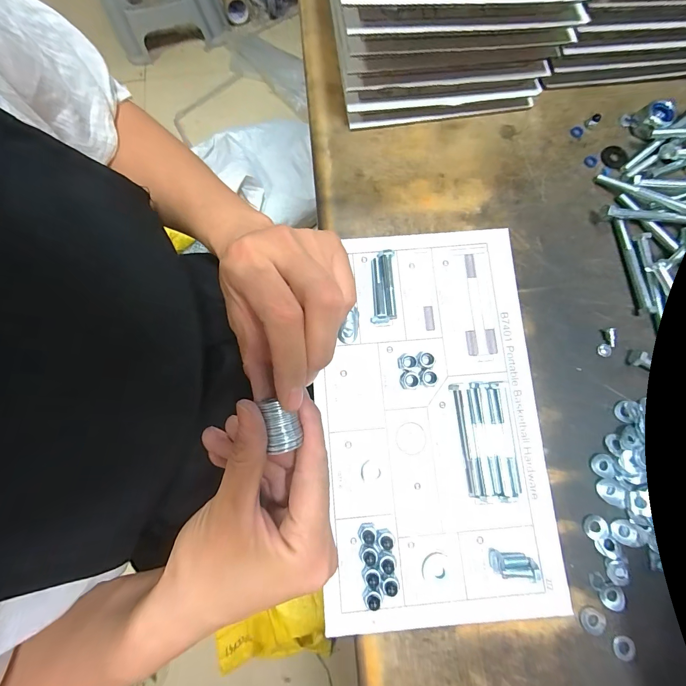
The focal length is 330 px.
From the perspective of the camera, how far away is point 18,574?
16.6 centimetres

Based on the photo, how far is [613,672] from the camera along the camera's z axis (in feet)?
0.97

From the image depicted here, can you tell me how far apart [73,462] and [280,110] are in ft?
4.66

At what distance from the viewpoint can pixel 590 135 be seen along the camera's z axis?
399mm

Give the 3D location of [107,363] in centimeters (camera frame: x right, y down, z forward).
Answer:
(-14.6, 1.3, 20.4)

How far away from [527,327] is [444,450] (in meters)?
0.16

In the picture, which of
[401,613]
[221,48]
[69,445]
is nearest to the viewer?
[69,445]

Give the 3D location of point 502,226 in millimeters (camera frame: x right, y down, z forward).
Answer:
(179, -131, 370)

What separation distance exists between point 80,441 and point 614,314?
0.49 metres

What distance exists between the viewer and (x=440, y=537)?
313 millimetres

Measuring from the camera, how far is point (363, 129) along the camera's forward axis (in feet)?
1.30

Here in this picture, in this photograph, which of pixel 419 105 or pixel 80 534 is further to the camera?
pixel 419 105

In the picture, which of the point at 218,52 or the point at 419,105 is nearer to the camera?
the point at 419,105

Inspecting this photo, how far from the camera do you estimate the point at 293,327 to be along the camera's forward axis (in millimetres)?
145

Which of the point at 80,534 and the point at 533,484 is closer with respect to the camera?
the point at 80,534

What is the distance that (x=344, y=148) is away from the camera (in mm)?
394

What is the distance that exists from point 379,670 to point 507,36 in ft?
1.97

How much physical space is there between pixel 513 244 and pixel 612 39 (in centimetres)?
24.8

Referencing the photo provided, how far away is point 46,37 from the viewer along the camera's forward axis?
220 mm

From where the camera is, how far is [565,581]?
30.7 cm

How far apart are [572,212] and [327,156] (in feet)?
0.96

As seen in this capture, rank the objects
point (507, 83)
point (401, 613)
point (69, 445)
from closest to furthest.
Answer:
point (69, 445) → point (401, 613) → point (507, 83)

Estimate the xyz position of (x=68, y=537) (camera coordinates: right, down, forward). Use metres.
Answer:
(-0.156, 0.111, 0.187)
